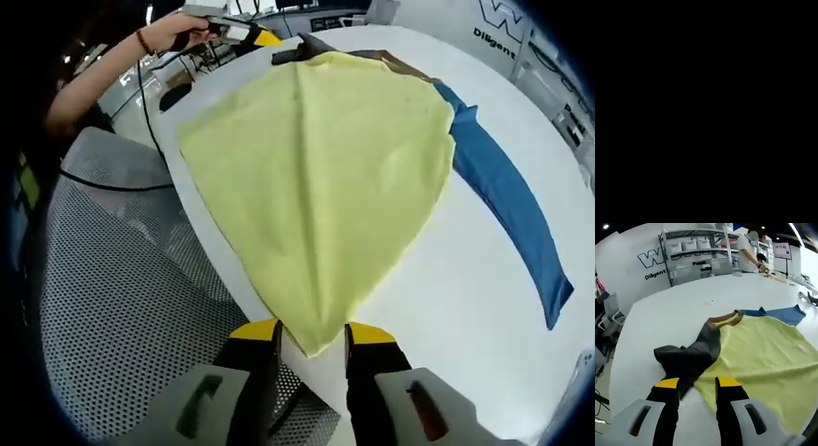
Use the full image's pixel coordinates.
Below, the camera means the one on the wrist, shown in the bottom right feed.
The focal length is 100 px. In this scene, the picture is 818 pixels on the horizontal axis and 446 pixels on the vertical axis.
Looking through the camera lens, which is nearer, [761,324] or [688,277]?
[761,324]

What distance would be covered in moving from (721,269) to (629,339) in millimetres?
2370

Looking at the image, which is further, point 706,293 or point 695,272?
point 695,272

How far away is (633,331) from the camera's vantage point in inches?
13.62

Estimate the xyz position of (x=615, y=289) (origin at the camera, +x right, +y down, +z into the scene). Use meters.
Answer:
(-2.061, -1.062, 1.348)

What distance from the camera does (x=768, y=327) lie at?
0.872 feet

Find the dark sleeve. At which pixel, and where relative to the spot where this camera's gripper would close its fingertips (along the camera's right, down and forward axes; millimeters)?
(689,358), offset (-12, -7, 48)

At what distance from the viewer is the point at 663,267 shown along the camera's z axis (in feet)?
6.024

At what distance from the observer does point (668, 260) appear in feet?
4.481

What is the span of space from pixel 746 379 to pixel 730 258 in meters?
2.689

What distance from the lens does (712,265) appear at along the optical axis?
1.811 metres

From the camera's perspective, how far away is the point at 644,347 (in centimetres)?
26.5

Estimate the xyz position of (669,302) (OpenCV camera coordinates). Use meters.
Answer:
(-0.209, -0.182, 0.510)

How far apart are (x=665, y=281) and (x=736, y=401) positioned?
263.8cm

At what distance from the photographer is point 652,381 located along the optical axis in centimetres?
18.1

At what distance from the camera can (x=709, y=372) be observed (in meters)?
0.188

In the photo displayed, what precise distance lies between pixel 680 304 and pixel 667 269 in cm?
222.2
